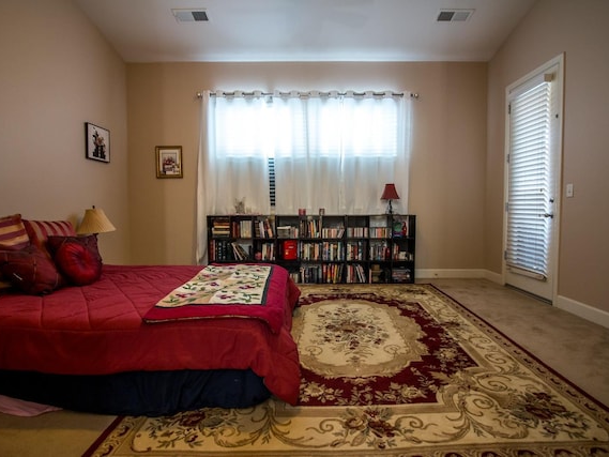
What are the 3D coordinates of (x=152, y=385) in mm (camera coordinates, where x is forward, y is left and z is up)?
(1578, 745, -772)

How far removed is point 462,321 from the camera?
9.24 feet

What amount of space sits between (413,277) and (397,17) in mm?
3180

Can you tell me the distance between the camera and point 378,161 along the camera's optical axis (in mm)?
4392

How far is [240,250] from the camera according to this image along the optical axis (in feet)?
14.1

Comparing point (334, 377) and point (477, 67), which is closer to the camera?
point (334, 377)

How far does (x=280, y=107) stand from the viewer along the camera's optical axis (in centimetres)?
438

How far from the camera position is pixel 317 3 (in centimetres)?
345

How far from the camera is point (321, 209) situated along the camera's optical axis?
442 cm

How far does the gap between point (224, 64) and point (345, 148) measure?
6.68 ft

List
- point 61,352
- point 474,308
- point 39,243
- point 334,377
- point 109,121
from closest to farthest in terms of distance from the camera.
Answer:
1. point 61,352
2. point 334,377
3. point 39,243
4. point 474,308
5. point 109,121

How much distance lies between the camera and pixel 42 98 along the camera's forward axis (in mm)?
2953

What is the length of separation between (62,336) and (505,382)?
7.76 ft

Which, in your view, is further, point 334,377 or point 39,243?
point 39,243

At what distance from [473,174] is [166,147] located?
4.35 metres

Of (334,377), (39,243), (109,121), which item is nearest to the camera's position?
(334,377)

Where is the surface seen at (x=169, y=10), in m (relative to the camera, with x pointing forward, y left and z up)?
(3.57, 1.50, 2.43)

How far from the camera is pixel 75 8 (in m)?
3.44

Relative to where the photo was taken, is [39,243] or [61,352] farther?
[39,243]

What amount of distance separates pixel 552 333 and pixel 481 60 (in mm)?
3727

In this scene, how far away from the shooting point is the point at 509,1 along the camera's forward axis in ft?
11.2

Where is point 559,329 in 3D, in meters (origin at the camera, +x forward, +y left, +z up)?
(2.61, -2.13, -0.84)

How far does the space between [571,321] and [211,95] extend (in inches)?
188
